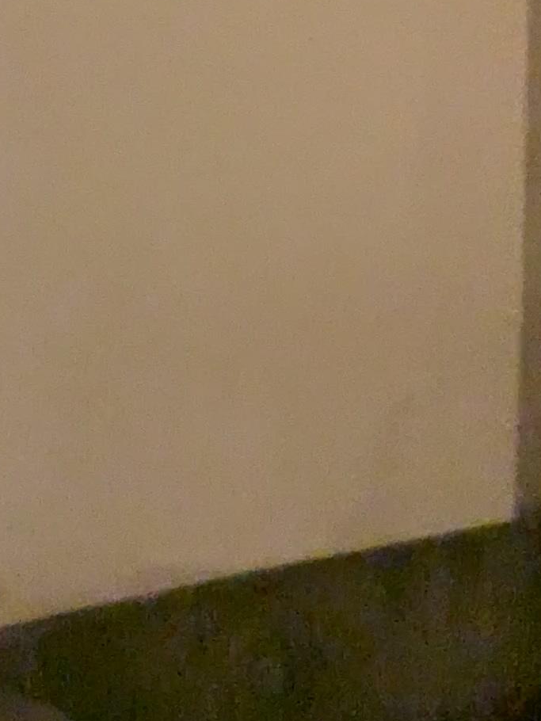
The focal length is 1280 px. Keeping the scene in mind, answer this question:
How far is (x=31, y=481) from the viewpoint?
2138 millimetres

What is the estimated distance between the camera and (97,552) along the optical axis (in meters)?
2.23

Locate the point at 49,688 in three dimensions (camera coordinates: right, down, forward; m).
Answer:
(-0.37, 0.55, 2.19)

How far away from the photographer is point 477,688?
2.72 metres

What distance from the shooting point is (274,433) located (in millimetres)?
2389

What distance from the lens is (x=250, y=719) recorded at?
2.42 m

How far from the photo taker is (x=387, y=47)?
2.38 meters

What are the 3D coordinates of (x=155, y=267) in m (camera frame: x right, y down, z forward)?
(-0.20, -0.16, 2.20)

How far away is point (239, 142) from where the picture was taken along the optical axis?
2.25 metres

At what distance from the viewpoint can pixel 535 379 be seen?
109 inches

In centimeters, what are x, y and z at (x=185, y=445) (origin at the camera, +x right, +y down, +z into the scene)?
(-15, 15, 229)

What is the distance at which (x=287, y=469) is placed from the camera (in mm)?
2417

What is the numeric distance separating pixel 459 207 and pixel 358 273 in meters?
0.27
